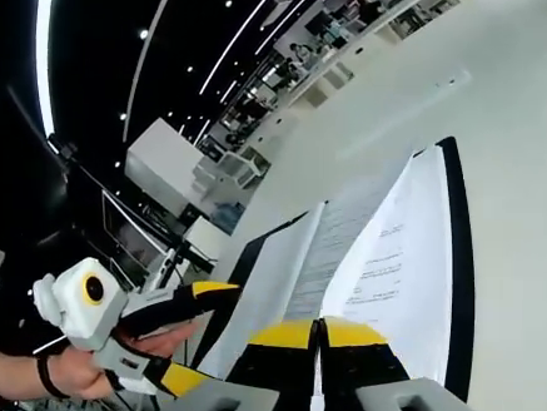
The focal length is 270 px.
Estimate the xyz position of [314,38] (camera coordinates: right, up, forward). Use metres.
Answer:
(0.755, 3.565, 4.776)

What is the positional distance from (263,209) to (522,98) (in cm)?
60.4

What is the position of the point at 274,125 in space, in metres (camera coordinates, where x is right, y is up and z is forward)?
(0.000, 0.863, 2.791)

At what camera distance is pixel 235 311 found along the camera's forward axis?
1.380 ft

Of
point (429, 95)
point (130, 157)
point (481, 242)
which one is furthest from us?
point (130, 157)

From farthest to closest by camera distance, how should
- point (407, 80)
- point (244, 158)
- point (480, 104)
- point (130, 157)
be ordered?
point (130, 157), point (244, 158), point (407, 80), point (480, 104)

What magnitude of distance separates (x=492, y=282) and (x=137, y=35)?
12.197 ft

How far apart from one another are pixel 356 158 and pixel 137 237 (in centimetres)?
60.4

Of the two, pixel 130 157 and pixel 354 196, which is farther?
pixel 130 157

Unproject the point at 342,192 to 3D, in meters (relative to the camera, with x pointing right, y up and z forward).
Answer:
(0.095, 0.018, 0.356)

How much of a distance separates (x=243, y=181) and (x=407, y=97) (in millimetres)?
3286

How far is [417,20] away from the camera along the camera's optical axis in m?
2.899

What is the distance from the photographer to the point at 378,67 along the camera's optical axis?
0.719 m

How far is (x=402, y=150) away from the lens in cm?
31.0

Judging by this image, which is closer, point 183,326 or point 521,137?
point 521,137

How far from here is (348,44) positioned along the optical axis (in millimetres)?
2378

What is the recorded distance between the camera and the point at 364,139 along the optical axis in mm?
435

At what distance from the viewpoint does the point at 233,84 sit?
5.460 metres

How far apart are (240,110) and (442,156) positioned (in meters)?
5.351

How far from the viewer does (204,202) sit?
4502 mm

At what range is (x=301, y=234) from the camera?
38.7 cm

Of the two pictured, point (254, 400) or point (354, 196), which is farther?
point (354, 196)

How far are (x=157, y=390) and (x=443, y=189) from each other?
297mm
